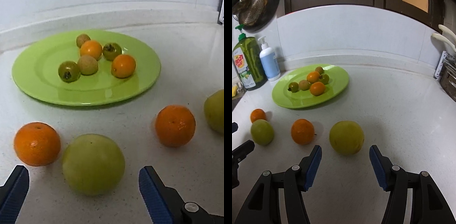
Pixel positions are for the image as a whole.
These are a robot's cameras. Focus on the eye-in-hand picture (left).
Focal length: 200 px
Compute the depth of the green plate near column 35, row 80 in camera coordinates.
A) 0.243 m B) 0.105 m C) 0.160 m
A
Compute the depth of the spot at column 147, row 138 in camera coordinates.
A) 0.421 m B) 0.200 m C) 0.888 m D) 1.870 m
B
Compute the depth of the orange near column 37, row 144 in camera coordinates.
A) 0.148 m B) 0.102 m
A
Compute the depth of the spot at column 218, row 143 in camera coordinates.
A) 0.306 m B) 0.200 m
B
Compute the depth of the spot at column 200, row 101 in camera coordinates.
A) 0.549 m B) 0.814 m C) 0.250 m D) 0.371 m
C
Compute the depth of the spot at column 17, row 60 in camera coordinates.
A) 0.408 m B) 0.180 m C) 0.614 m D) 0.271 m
D
